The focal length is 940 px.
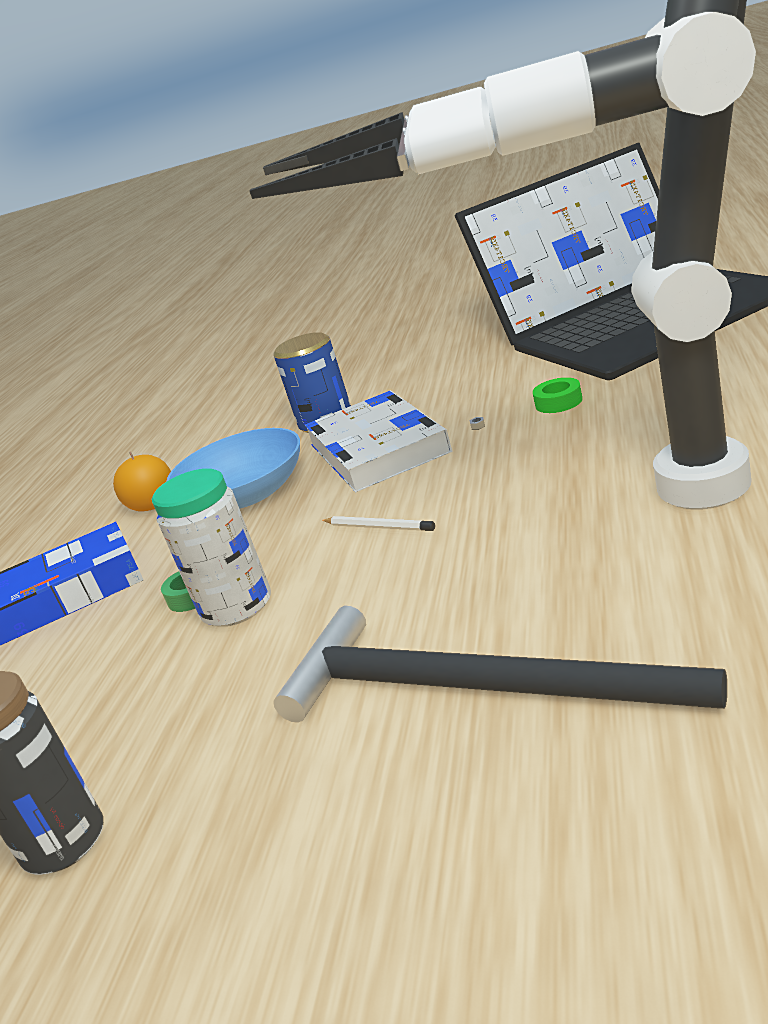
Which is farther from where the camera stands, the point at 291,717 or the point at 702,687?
the point at 291,717

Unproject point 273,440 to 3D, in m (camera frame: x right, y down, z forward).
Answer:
(-0.133, -0.086, 1.124)

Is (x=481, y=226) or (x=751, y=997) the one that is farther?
(x=481, y=226)

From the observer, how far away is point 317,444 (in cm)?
112.8

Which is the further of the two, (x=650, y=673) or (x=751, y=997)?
(x=650, y=673)

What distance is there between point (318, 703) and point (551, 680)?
0.605ft

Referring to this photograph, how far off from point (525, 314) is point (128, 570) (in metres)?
0.634

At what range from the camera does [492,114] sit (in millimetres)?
642

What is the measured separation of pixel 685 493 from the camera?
79.8cm

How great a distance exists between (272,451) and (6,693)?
577 millimetres

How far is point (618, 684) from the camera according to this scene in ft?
2.013

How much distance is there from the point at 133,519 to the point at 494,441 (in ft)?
1.431

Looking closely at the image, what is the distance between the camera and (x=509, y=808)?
1.882 ft

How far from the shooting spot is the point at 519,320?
4.122 feet

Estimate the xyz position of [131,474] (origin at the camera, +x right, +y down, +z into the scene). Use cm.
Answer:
(-29.3, -4.3, 108.4)

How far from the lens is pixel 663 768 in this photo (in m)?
0.568

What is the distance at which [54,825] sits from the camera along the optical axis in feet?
2.007
